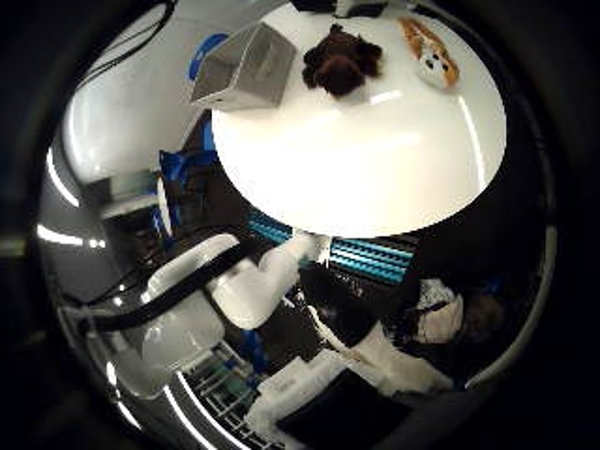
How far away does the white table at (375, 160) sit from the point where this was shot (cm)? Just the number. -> 25.9
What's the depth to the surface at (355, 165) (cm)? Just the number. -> 28.6
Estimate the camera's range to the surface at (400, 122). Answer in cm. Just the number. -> 20.7
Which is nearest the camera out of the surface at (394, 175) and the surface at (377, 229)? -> surface at (394, 175)
